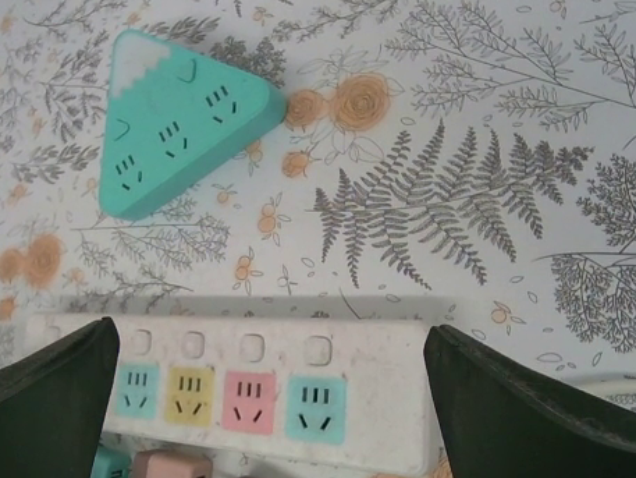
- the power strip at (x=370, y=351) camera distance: 29.0 centimetres
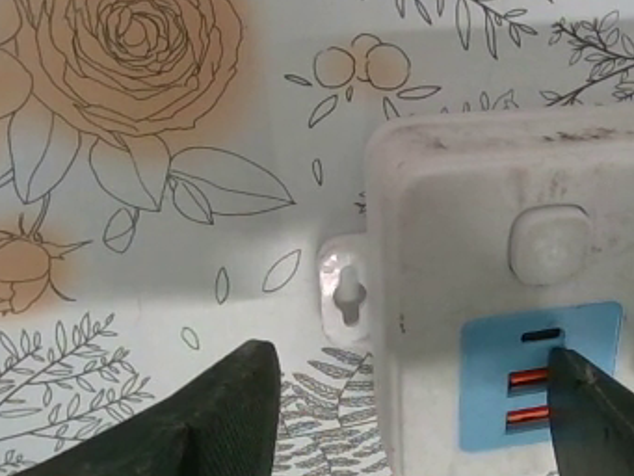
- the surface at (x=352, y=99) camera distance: 14.9 centimetres
